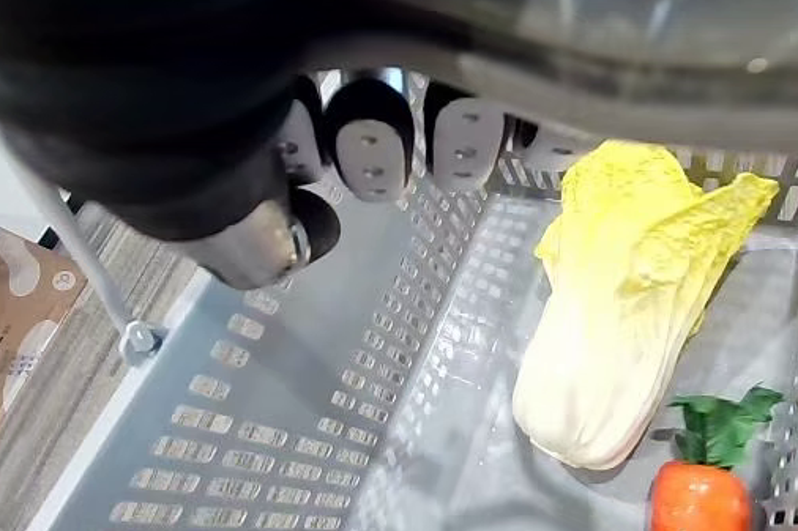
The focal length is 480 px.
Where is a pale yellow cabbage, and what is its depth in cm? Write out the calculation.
Pixel: (641, 243)
Endpoints: (531, 436), (680, 166)
Size in the image = sqrt((680 - 531)**2 + (436 - 166)**2) = 308 px
Actual size ~ 17.8 cm
Distance = focal length * actual size / size in the image = 480 * 17.8 / 308 = 27.7 cm
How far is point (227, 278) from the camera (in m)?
0.100
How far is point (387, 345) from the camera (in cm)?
31.3
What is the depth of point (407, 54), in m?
0.062
